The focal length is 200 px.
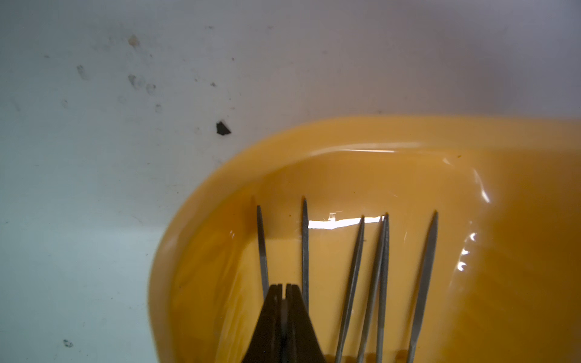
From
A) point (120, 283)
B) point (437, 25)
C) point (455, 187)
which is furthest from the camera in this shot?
point (120, 283)

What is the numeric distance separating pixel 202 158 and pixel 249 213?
0.037m

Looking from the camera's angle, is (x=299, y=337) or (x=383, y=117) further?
(x=383, y=117)

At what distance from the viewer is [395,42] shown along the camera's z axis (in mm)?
91

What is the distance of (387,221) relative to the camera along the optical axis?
11.6 centimetres

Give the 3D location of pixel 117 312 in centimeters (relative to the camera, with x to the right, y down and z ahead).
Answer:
(-11.4, 8.4, 13.7)

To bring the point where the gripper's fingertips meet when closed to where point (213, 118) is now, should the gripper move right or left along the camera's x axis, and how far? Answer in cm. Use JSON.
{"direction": "left", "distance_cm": 3.6}

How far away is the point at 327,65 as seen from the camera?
93 mm

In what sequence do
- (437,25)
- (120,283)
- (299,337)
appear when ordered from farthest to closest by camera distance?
(120,283)
(437,25)
(299,337)

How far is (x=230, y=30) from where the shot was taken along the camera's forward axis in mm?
88

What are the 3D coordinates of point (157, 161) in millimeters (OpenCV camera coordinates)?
(-67, -9, 106)

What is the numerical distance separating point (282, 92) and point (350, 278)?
0.110 metres

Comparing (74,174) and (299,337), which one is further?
(74,174)

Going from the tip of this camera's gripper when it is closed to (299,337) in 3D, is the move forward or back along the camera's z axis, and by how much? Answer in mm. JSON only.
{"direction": "back", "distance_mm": 32}

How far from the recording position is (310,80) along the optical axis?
9.5 cm

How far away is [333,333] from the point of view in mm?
143

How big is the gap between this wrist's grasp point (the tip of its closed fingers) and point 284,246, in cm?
2.9

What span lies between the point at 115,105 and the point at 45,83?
30 millimetres

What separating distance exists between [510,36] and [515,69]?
1.4 cm

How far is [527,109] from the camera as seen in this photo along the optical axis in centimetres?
10.1

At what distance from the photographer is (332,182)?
109 millimetres

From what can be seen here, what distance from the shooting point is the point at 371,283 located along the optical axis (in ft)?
0.426

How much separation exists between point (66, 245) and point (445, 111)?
22.0cm

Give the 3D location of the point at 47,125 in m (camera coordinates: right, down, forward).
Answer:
(-0.116, -0.024, 0.099)

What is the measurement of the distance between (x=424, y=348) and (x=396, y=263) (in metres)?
0.076

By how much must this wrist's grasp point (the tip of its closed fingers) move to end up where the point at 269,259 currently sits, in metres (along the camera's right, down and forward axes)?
(-0.010, -0.005, 0.028)
